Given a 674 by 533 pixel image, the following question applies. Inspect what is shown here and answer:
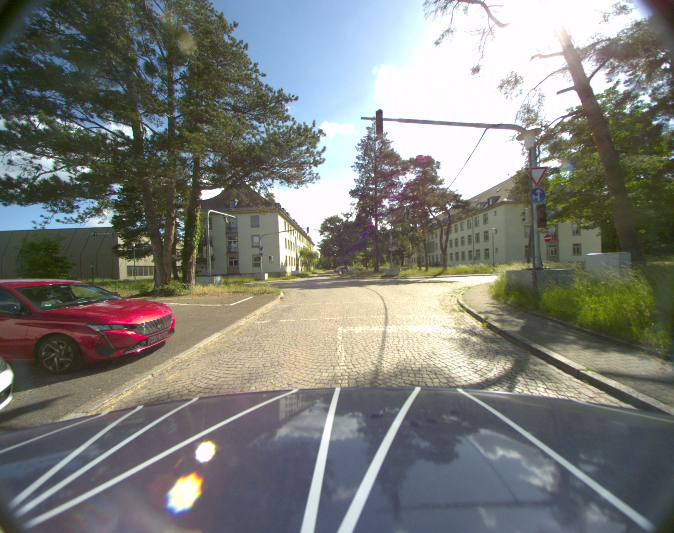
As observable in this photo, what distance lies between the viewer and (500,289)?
9237 mm

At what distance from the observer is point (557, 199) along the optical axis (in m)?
19.1

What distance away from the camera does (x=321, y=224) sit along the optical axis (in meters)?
53.7

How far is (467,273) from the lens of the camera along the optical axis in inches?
1129

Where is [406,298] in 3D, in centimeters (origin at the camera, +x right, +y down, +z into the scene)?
(325, 141, 1133)

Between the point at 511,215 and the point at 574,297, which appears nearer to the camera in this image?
the point at 574,297

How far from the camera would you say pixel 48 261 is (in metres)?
28.2

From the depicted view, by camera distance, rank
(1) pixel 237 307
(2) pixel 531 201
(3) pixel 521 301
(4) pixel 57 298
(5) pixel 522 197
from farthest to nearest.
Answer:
(5) pixel 522 197 > (1) pixel 237 307 > (2) pixel 531 201 > (3) pixel 521 301 > (4) pixel 57 298

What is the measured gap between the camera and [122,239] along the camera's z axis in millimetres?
36830

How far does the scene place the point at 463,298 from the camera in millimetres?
10440

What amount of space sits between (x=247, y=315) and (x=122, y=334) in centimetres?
480

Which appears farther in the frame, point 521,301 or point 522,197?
point 522,197

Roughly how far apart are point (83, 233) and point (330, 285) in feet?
164

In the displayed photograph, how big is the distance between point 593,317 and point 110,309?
994 centimetres

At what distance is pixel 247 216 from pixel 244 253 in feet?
21.6

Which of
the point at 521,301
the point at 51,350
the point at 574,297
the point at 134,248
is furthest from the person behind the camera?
the point at 134,248

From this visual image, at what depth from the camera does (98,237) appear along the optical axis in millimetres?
41894

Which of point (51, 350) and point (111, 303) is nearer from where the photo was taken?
point (51, 350)

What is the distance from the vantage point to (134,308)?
5060 millimetres

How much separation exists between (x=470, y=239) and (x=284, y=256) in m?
41.4

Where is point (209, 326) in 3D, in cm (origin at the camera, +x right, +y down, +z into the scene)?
(-391, 175, 721)

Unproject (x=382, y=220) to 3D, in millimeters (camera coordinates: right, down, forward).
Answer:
(7304, -8040, 38789)

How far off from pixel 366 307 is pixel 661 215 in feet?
74.2
